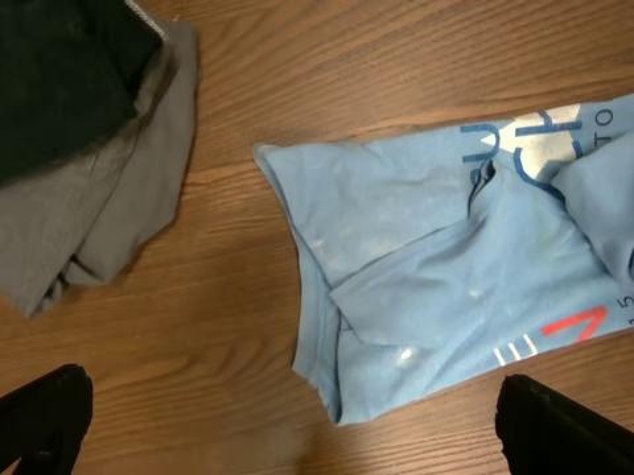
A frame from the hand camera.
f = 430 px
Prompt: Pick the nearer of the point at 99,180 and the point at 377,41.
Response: point at 99,180

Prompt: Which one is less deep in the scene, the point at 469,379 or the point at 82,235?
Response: point at 82,235

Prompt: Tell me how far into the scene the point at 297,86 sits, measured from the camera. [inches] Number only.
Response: 14.7

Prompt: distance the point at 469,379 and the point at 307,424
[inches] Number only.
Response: 6.0

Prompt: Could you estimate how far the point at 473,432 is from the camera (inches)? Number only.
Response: 15.3

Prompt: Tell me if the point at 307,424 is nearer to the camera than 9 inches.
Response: No

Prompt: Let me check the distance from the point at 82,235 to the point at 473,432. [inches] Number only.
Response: 14.5

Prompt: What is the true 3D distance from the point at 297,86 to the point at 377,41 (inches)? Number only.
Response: 3.1

